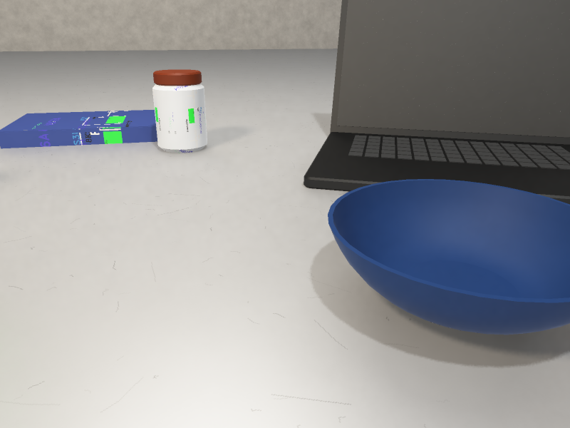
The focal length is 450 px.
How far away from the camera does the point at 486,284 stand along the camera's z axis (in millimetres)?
280

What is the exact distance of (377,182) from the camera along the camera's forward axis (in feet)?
1.450

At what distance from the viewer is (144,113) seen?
28.68 inches

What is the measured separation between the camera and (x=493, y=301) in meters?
0.189

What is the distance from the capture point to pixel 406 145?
22.72 inches

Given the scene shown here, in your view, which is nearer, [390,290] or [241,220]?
[390,290]

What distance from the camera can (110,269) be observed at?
30.3 cm

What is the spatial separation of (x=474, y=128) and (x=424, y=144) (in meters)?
0.091

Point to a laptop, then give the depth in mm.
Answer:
(450, 95), 625 mm

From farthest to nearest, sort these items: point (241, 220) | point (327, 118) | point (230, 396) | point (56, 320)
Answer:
point (327, 118) → point (241, 220) → point (56, 320) → point (230, 396)

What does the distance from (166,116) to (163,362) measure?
0.405 metres

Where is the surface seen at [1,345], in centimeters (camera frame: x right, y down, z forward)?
(-14.4, 6.7, 22.9)

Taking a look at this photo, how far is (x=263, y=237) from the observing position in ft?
1.152

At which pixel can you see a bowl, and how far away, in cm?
(460, 252), 31.7 cm

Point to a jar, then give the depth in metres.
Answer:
(179, 110), 0.559 metres

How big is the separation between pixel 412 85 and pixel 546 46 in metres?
0.177

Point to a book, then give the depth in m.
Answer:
[80,128], 0.613 m

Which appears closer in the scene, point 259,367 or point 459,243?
point 259,367

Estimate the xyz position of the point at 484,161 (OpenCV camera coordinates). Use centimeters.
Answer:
(22.6, -5.9, 51.1)

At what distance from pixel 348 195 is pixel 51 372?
198 millimetres

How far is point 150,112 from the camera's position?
0.735m
